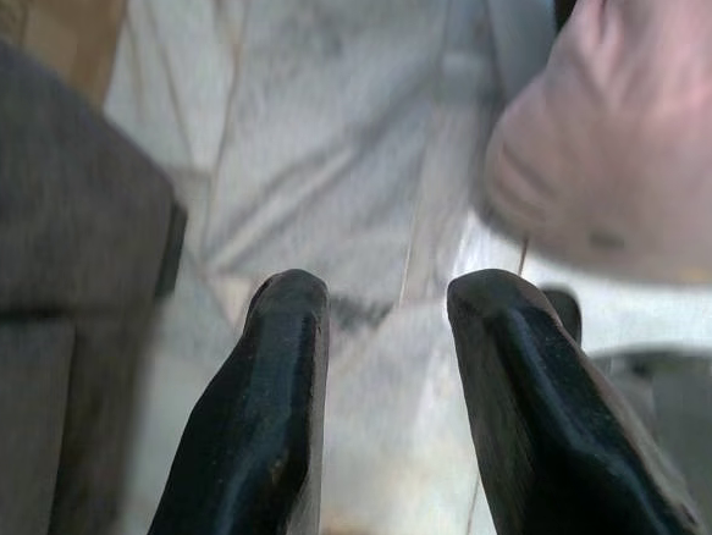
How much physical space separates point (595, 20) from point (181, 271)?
1.817 feet

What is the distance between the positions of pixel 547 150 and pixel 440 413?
0.35m

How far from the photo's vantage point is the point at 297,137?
26.23 inches

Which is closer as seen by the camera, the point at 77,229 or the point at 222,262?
the point at 77,229

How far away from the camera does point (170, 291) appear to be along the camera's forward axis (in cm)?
67.3

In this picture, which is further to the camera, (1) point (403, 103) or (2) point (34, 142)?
(1) point (403, 103)

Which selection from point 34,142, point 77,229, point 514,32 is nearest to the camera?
point 34,142

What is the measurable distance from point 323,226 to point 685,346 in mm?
460

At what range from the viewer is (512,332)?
0.07 m

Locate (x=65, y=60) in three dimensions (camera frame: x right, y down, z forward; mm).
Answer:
(-387, -275, 650)

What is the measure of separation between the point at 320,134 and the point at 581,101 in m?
0.37

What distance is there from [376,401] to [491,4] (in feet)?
1.76

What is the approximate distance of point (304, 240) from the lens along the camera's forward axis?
656mm

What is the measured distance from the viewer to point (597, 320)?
0.60 metres

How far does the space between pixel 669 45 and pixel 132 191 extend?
487 millimetres

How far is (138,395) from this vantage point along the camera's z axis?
674 millimetres

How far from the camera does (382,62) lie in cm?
65.5

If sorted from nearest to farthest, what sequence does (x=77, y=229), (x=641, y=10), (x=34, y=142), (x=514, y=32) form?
(x=641, y=10) < (x=34, y=142) < (x=77, y=229) < (x=514, y=32)

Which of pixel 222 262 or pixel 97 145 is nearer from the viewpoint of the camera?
pixel 97 145

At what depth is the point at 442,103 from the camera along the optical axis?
2.103 ft

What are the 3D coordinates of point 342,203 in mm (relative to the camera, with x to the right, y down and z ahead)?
(-18, -84, 651)

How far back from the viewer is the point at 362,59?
2.162ft

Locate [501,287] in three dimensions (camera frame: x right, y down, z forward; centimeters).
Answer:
(2.4, 0.3, 8.4)
